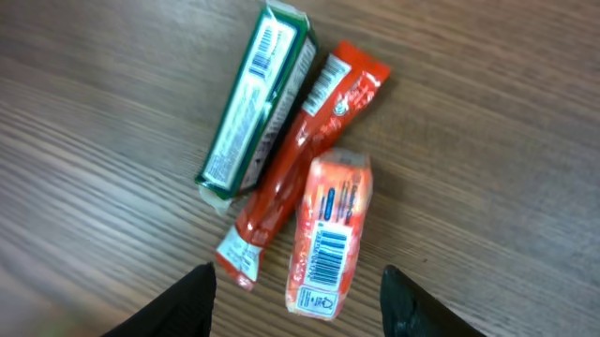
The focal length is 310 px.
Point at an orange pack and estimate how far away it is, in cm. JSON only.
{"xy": [327, 233], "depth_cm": 13.3}
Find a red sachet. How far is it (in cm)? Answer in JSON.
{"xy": [300, 160], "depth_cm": 16.9}
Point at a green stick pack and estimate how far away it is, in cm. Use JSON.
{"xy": [258, 103], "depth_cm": 14.6}
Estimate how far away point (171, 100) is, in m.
0.191
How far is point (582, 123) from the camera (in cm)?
15.3
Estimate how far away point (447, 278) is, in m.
0.180
